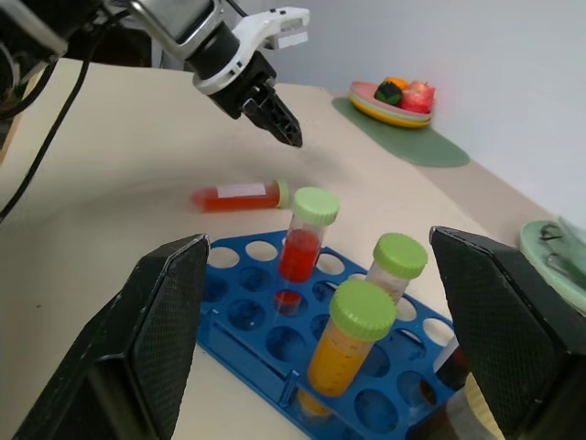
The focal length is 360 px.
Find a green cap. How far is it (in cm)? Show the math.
Position in the image: (363, 311)
Endpoints: (334, 296), (391, 325)
Size in the image = √((391 − 334)² + (325 − 296)²) = 64 px
Physical size ≈ 3.2 cm
Depth = focal length × physical size / size in the image = 360 × 3.2 / 64 = 18.0 cm
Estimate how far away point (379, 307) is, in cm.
19.1
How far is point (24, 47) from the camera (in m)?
0.244
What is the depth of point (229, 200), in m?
0.407
